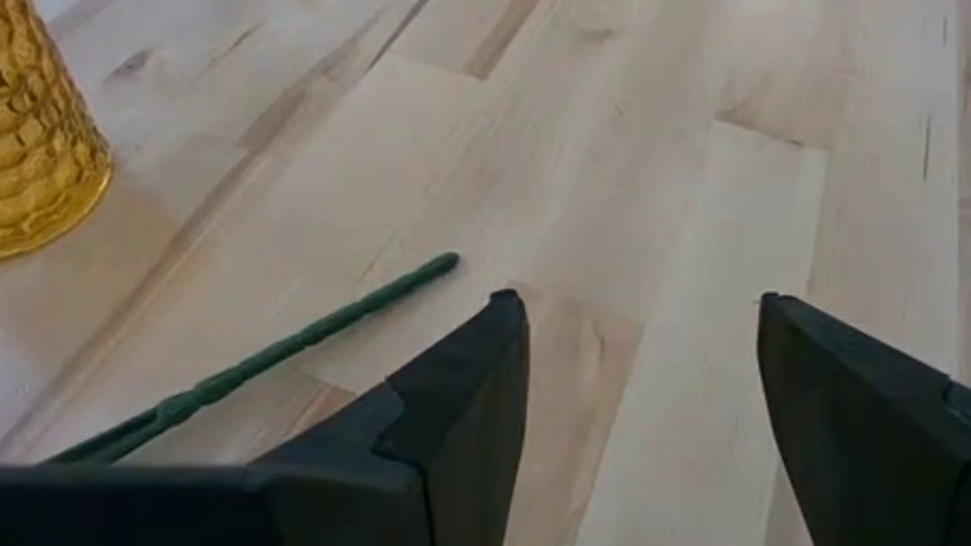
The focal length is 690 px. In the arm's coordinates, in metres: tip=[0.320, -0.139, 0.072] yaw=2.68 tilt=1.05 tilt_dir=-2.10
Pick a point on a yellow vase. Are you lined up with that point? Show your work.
Yellow vase: pixel (5, 154)
Spot straight below the gripper: (588, 487)
Offset right in the picture ≈ -0.163 m
Offset up in the picture ≈ 0.074 m
Picture right, in the arm's axes = (cos(yaw), sin(yaw)) = (cos(2.68), sin(2.68)) = (-0.895, 0.445)
Picture up, in the arm's axes = (-sin(yaw), cos(yaw)) = (-0.445, -0.895)
Move = offset right × picture right + offset up × picture up = -0.163 × (-0.895, 0.445) + 0.074 × (-0.445, -0.895) = (0.113, -0.139) m
Target = tip + move = (0.320, -0.139) + (0.113, -0.139) = (0.433, -0.278) m
Length of the move = √(0.113² + (-0.139)²) = 0.179 m
Lined up (within 0.02 m)? 0.179 ≥ 0.02, so no
